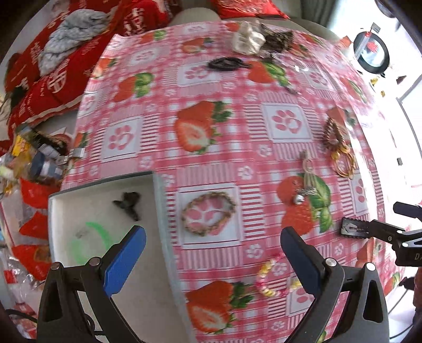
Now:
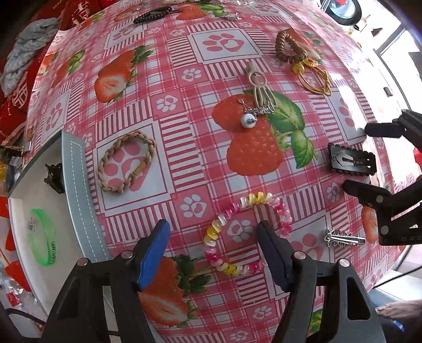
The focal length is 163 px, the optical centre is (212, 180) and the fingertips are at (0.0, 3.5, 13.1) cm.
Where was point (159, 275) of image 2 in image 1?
[215, 294]
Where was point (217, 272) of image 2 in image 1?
[259, 294]
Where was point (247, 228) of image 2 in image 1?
[283, 268]
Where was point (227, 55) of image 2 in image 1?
[290, 136]
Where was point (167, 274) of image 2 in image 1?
[224, 293]
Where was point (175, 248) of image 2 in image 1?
[236, 277]
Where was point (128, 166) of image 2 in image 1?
[211, 215]
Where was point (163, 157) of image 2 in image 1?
[240, 215]
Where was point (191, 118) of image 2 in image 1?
[261, 189]
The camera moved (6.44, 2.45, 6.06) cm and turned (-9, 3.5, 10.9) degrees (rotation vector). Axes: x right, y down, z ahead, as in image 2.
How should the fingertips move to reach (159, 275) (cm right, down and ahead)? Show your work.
Same point in image 1: (215, 294)
Lens distortion: too large to triangulate
Depth by eye ≈ 11.8 cm
Right of the camera ≈ -4.6 cm
Down from the camera ≈ 8.2 cm
From the fingertips = (right, down, depth) - fingertips = (-4.6, 8.2, 11.8) - (0.0, 3.5, 13.1) = (-4.6, 4.7, -1.3) cm
Between the fingers? no
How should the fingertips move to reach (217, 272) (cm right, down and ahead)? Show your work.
Same point in image 1: (259, 294)
Lens distortion: too large to triangulate
Depth by eye ≈ 11.9 cm
Right of the camera ≈ 0.4 cm
Down from the camera ≈ 7.6 cm
From the fingertips = (right, down, depth) - fingertips = (0.4, 7.6, 11.9) - (0.0, 3.5, 13.1) = (0.4, 4.1, -1.2) cm
Between the fingers? no
